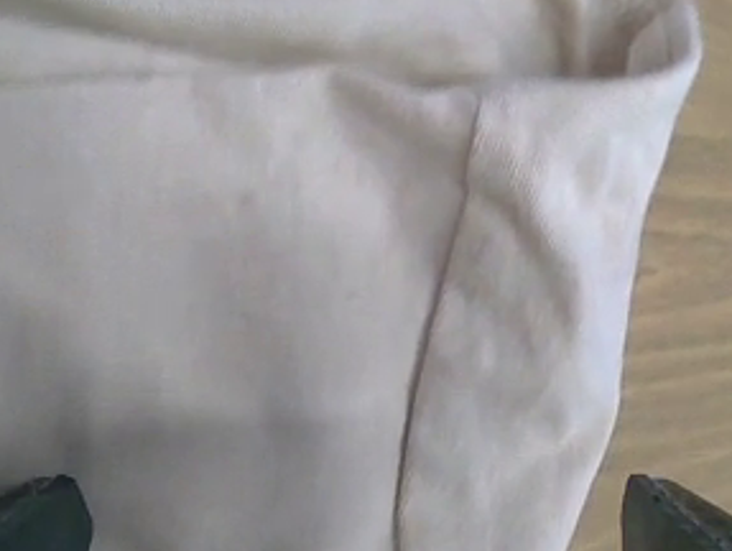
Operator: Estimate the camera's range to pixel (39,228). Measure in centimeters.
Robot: Approximately 14.3 cm.
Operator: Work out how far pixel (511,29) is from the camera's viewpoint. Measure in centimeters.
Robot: Depth: 19.6 cm.
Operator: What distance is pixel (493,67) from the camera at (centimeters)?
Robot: Maybe 19.3 cm.
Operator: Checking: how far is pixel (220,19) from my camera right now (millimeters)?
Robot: 160 mm from the camera.
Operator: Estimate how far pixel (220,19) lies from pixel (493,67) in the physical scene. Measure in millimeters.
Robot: I get 57 mm.
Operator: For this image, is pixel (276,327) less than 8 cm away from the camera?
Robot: nope
